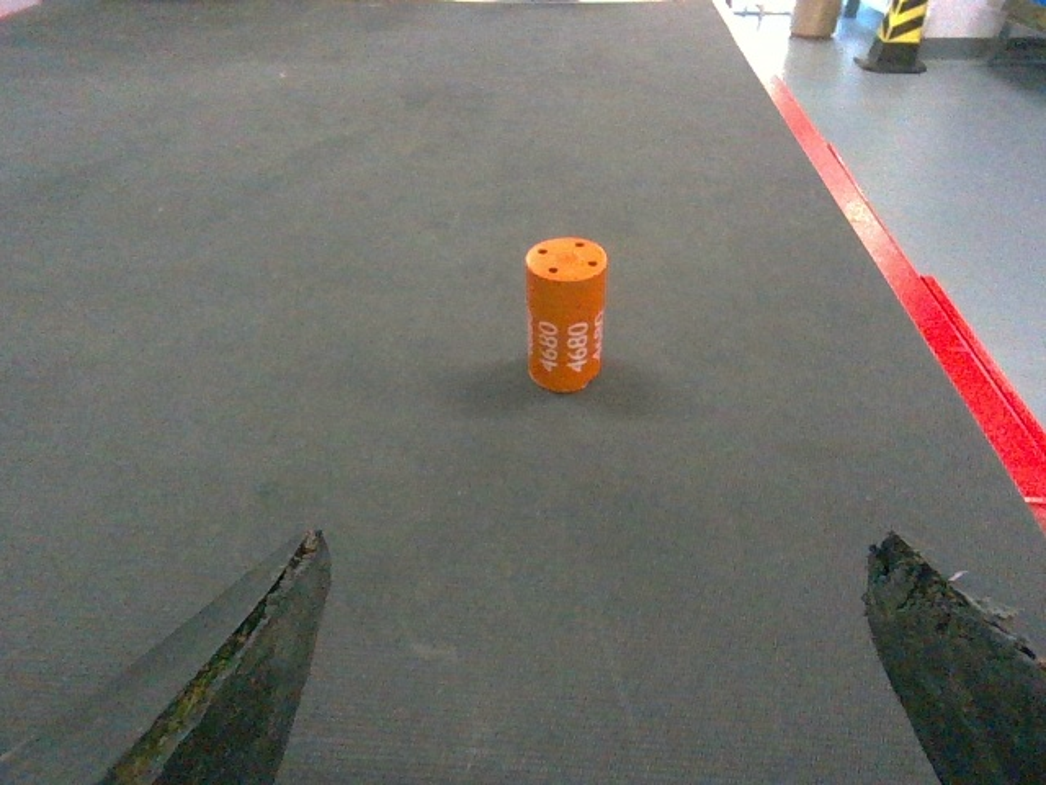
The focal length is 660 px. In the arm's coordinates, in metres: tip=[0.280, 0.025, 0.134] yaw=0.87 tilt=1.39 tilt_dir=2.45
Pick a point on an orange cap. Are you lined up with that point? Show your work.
Orange cap: pixel (564, 265)
Where the gripper would land, going straight down: below the picture
Error right in the picture ≈ 0.001 m
Error up in the picture ≈ 0.252 m
Picture right, in the arm's axes = (cos(yaw), sin(yaw)) = (cos(0.87), sin(0.87)) = (0.645, 0.764)
Picture up, in the arm's axes = (-sin(yaw), cos(yaw)) = (-0.764, 0.645)
Move = error right × picture right + error up × picture up = 0.001 × (0.645, 0.764) + 0.252 × (-0.764, 0.645) = (-0.192, 0.163) m
Target = tip + move = (0.280, 0.025) + (-0.192, 0.163) = (0.088, 0.188) m
Distance to move = √((-0.192)² + 0.163²) = 0.252 m
Lined up (within 0.02 m)? 0.252 ≥ 0.02, so no
